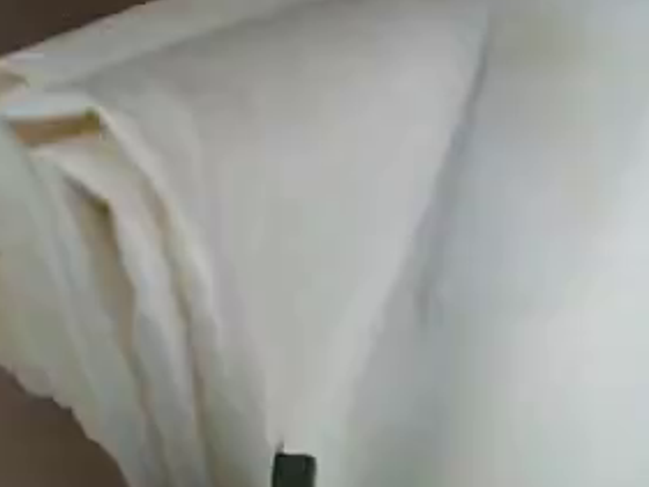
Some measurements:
[INFO] farthest of pixel (578, 98) and pixel (403, 135): Pixel (578, 98).
[INFO] pixel (236, 227) / pixel (578, 98) distance: 15.2 cm.
[INFO] pixel (393, 197) camera depth: 23.2 cm.
[INFO] farther of pixel (347, 393) and pixel (195, 317): Pixel (347, 393).
[INFO] pixel (633, 171) depth value: 28.5 cm.
[INFO] depth of pixel (236, 227): 15.4 cm.
